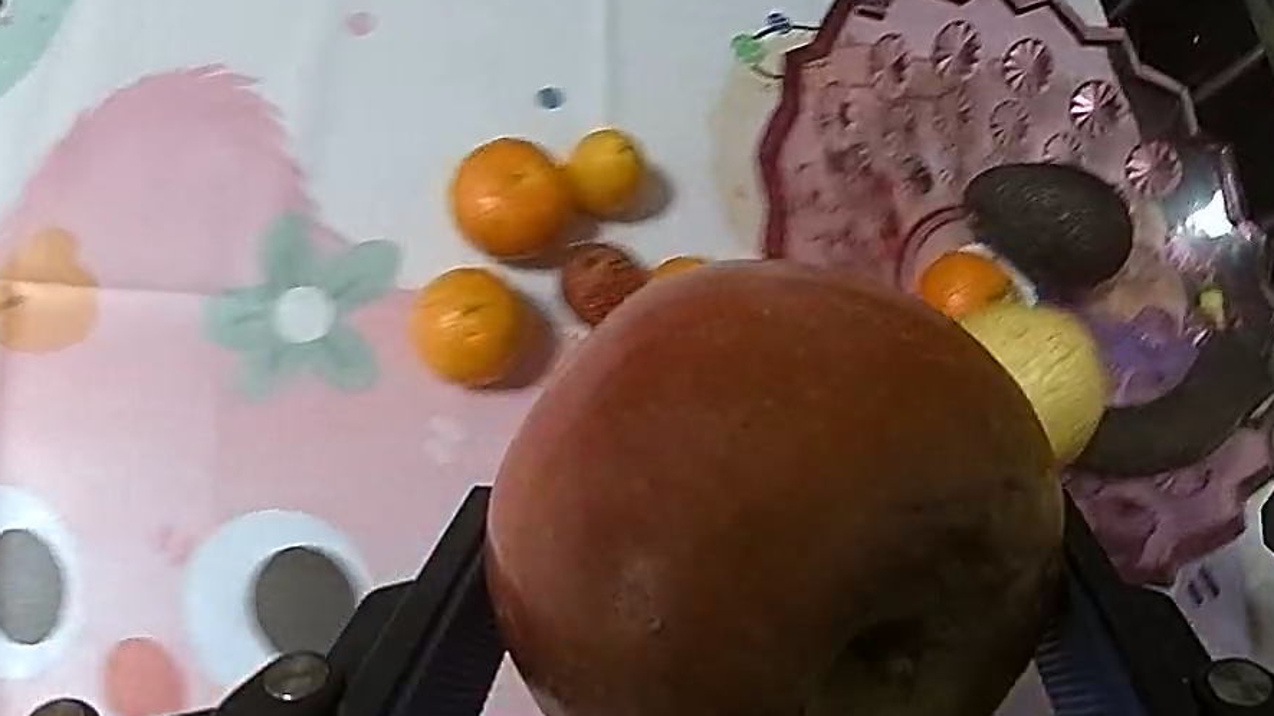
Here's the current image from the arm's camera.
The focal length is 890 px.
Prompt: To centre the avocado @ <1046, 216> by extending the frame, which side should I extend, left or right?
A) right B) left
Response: A)

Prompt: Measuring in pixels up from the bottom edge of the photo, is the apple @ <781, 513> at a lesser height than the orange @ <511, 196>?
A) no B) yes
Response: B)

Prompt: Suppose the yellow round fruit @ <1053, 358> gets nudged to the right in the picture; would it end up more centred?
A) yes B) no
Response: B)

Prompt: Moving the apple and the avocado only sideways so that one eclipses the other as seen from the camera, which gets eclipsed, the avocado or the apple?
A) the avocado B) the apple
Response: A)

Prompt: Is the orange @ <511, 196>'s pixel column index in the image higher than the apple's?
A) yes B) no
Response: B)

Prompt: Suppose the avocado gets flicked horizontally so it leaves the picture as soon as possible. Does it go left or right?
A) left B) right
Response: B)

